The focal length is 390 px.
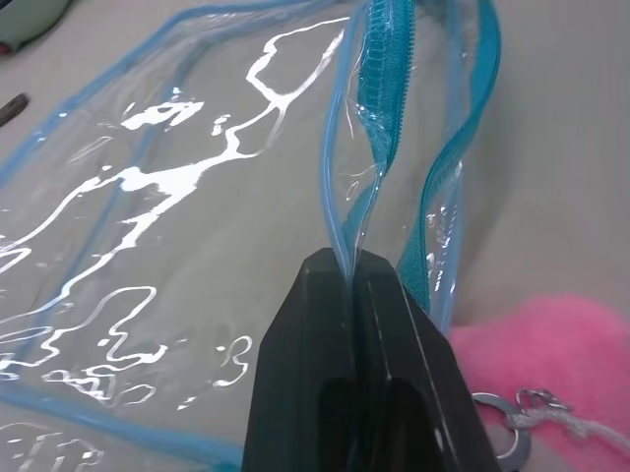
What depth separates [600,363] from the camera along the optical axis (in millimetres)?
83

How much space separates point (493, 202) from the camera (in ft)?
0.395

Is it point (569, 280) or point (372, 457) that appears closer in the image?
point (372, 457)

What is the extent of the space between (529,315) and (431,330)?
1.82 inches

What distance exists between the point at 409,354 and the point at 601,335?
5.7 cm

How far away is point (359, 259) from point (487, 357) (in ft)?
0.138

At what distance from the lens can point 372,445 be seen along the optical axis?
6.1cm

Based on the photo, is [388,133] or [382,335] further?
[388,133]

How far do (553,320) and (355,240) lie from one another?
0.174 feet

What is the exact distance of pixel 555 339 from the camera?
90mm

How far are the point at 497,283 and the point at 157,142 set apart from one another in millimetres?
185

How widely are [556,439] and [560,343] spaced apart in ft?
0.069

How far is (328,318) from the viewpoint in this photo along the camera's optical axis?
66mm

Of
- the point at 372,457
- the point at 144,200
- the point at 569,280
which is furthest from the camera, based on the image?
the point at 144,200

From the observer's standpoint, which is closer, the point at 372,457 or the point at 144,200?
the point at 372,457

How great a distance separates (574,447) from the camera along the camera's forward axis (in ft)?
0.255

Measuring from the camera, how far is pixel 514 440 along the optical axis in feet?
0.267

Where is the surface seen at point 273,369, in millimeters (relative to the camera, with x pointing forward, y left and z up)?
(62, 7, -21)

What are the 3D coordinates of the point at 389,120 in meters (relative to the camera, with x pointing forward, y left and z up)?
(0.099, -0.019, 0.030)

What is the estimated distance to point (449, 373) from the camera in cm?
6.0

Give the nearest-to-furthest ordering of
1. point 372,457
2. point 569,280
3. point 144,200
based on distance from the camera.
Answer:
point 372,457, point 569,280, point 144,200

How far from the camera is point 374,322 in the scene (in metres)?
0.065

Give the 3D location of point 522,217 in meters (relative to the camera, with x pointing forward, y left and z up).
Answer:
(0.115, -0.062, 0.006)
